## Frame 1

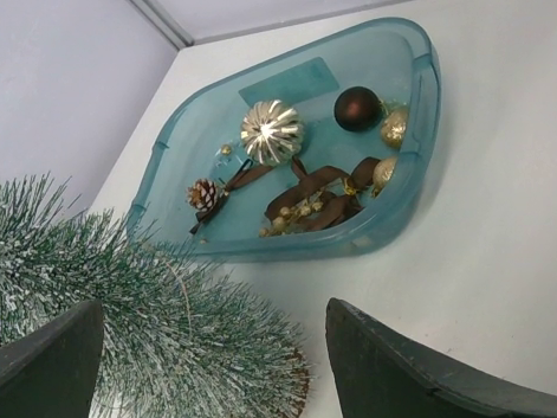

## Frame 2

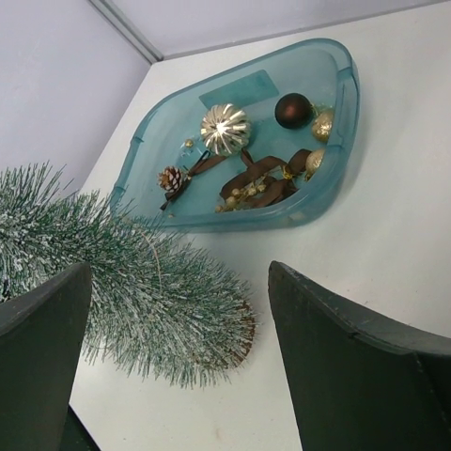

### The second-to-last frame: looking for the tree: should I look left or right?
Left

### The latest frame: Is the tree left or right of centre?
Left

